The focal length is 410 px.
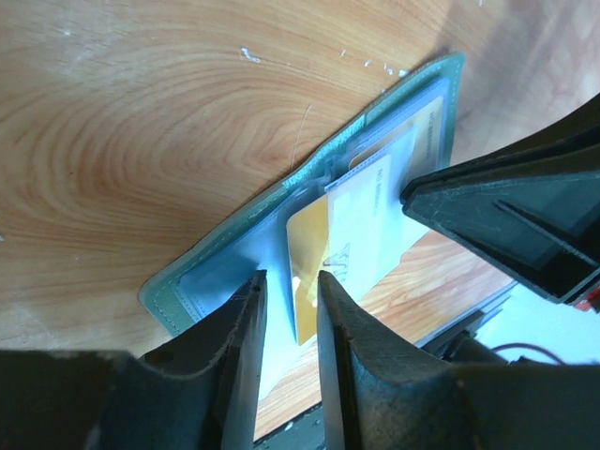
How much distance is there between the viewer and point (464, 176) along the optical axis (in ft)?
0.56

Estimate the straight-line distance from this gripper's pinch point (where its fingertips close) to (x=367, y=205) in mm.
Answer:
49

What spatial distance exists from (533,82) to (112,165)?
28.6 cm

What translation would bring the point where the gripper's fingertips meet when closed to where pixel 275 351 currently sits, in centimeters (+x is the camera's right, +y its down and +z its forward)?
(-0.8, 4.0, 4.1)

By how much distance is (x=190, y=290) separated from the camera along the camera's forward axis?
133 mm

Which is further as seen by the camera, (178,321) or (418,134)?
(418,134)

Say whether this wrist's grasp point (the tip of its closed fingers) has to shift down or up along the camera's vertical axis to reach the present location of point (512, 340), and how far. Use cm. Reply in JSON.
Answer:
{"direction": "down", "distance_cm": 18.8}

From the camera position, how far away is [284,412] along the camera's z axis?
0.800ft

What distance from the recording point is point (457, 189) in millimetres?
168

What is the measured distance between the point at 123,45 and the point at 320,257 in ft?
0.35

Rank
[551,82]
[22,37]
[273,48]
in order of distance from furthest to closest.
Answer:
1. [551,82]
2. [273,48]
3. [22,37]

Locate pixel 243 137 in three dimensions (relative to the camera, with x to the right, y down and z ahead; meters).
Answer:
(-0.017, -0.026, 0.119)

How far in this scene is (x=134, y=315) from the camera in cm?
12.2

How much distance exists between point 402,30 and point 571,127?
8.8 centimetres

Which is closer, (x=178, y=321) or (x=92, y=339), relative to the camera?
(x=92, y=339)

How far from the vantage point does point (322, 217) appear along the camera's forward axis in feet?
0.51

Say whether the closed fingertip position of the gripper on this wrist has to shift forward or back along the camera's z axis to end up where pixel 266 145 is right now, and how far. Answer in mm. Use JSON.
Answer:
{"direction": "back", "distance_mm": 22}

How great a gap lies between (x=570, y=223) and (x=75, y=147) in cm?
18.5

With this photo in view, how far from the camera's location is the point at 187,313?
137 mm

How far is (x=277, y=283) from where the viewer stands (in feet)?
0.54

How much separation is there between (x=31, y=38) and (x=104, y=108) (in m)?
0.02

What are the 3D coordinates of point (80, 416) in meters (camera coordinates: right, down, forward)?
(-0.016, 0.014, 0.029)

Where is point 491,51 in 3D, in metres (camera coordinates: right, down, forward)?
(0.098, -0.089, 0.207)

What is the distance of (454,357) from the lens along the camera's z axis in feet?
1.54

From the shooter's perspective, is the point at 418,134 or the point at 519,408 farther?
the point at 418,134

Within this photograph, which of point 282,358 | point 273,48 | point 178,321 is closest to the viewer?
point 273,48

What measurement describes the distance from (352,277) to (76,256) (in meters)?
0.13
